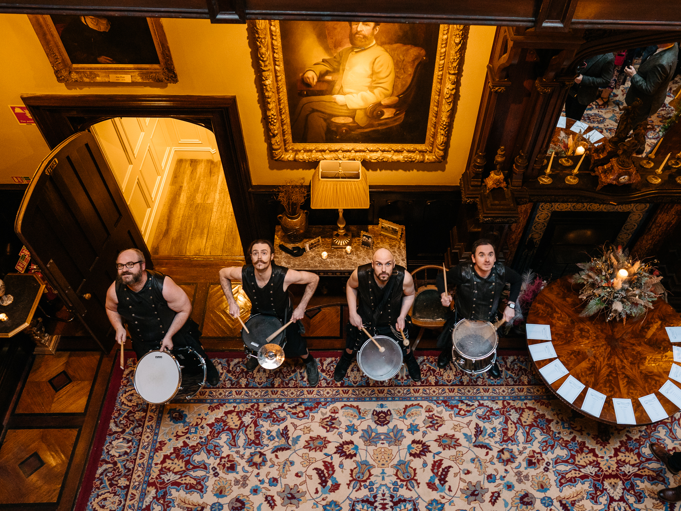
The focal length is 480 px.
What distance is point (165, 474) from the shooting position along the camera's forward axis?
413 cm

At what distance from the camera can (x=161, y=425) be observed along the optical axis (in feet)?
14.5

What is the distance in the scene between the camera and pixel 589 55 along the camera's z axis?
357 cm

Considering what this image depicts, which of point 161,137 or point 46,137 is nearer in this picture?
point 46,137

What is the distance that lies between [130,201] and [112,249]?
1024 mm

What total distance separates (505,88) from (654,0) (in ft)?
4.30

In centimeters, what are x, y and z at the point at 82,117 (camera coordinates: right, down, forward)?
(-233, -124, 428)

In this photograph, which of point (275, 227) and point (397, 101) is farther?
point (275, 227)

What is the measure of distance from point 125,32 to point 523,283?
4.37 metres

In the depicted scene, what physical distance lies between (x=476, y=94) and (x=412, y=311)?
1999mm

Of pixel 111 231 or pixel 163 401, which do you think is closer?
pixel 163 401

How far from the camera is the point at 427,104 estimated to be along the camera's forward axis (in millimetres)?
4308

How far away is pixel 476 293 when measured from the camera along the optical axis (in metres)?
4.15

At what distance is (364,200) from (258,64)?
59.5 inches

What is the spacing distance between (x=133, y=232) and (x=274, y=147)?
2101 millimetres

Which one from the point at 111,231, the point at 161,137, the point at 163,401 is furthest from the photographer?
the point at 161,137

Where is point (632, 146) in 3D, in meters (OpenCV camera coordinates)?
(2.68, -1.00, 4.51)

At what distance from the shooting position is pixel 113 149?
536 cm

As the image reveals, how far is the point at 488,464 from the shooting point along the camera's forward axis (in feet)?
13.7

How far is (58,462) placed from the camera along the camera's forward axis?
4216mm

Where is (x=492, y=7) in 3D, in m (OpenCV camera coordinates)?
(0.80, -1.30, 2.56)

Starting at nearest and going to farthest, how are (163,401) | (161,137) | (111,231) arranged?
(163,401) → (111,231) → (161,137)

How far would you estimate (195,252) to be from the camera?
6.11 meters
